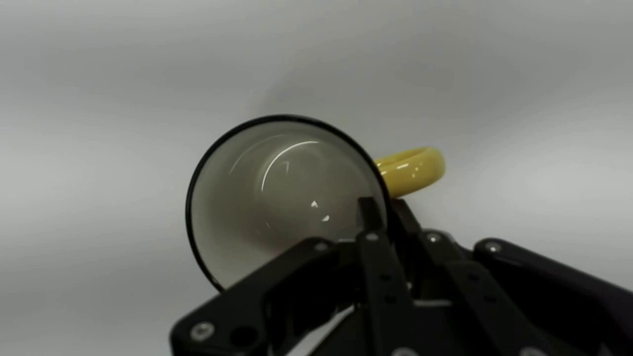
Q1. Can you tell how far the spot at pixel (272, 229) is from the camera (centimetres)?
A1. approx. 21.1 centimetres

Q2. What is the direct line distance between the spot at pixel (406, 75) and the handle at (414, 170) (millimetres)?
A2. approx. 74 millimetres

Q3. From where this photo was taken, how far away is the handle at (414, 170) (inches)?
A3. approx. 7.0 inches

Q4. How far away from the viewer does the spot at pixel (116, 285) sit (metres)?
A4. approx. 0.260 metres

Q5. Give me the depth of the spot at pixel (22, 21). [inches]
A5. approx. 9.2 inches

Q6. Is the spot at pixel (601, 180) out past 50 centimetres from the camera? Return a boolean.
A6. false

